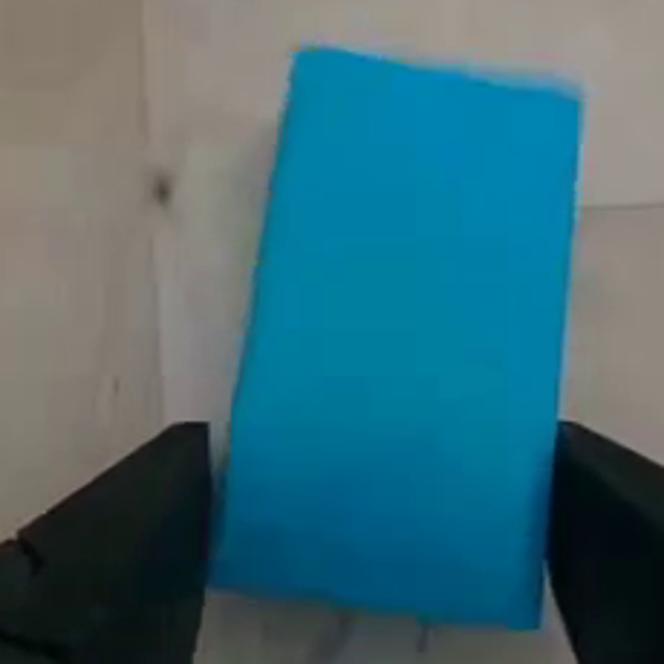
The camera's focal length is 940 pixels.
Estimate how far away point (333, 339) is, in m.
0.096
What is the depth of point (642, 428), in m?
0.116
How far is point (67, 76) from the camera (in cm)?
12.5
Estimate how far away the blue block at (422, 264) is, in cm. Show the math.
Actual size ≈ 5.9 cm
Endpoints: (371, 611), (451, 68)
Size in the image = √((451 − 371)² + (611 − 68)²) = 549 px
Depth = focal length × actual size ÷ size in the image = 940 × 5.9 ÷ 549 = 10.1 cm
